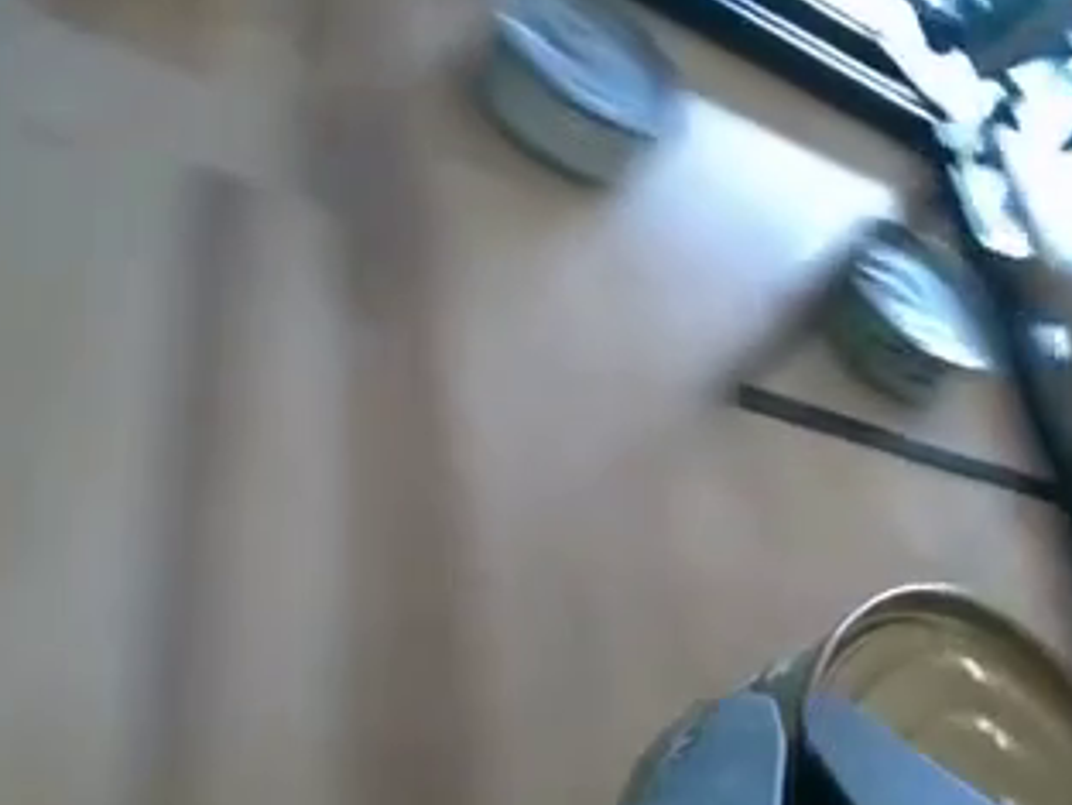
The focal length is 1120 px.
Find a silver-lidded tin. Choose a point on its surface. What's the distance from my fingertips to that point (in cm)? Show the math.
Where the fingertips would meet: pixel (801, 741), depth ≈ 10.9 cm
Silver-lidded tin: pixel (577, 80), depth ≈ 43.1 cm
Ahead = object depth - fingertip depth = 43.1 - 10.9 = 32.2 cm
Right of the fingertips ≈ -5.6 cm
Down from the fingertips ≈ -20.2 cm
Distance = √(ahead² + right² + down²) = √(32.2² + (-5.6)² + (-20.2)²) = 38.4 cm
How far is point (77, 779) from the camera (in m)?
0.238
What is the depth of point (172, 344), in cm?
30.4
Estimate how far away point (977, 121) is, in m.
0.694
